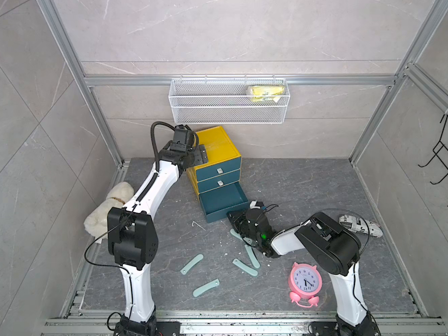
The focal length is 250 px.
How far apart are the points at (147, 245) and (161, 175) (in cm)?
18.1
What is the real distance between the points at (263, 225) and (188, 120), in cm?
49.8
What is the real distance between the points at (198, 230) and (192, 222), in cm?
4.2
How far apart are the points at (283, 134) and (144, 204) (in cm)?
80.8
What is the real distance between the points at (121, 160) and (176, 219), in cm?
48.3
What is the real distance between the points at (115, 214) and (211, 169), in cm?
43.4
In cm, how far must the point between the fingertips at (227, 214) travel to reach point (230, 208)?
3.9
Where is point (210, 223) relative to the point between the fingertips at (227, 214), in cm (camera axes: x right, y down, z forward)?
-6.9, 3.7, 1.3
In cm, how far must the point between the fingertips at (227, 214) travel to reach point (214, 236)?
10.2
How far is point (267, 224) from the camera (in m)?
0.795
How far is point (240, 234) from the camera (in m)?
0.924
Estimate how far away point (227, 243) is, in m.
0.944
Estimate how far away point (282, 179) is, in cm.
115.4
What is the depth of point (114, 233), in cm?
53.2
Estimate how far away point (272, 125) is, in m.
1.115
